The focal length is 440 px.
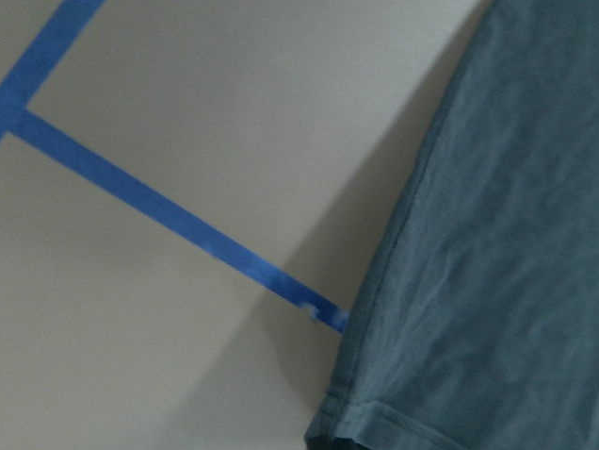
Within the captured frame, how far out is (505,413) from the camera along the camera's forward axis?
0.234 metres

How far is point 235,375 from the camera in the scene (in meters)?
0.187

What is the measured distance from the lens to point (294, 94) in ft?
0.591

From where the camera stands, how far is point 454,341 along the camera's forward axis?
0.734ft

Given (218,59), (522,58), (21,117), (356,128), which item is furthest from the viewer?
(522,58)

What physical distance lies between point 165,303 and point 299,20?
0.410 ft

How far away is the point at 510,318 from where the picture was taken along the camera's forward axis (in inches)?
9.18

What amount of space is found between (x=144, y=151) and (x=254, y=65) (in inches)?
2.13

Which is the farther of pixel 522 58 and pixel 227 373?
pixel 522 58

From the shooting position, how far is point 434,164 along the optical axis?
202 mm

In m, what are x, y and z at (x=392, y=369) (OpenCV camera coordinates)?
(0.044, 0.069, 0.208)

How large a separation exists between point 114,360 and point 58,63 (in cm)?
11.0

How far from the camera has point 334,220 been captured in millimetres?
193

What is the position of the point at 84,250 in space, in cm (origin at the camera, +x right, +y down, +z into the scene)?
(-7.9, 0.9, 16.0)

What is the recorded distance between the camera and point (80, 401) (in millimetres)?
167

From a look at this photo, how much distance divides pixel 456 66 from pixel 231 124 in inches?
4.27

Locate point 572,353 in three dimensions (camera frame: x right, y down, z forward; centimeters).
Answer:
(15.6, 7.3, 24.9)

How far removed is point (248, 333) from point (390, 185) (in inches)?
3.57

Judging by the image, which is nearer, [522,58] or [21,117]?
[21,117]

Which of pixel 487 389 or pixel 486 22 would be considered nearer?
pixel 486 22

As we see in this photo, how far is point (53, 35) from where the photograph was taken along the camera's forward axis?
147 mm

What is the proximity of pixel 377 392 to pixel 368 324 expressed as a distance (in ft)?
0.130

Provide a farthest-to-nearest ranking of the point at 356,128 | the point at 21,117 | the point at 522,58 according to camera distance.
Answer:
the point at 522,58 > the point at 356,128 > the point at 21,117
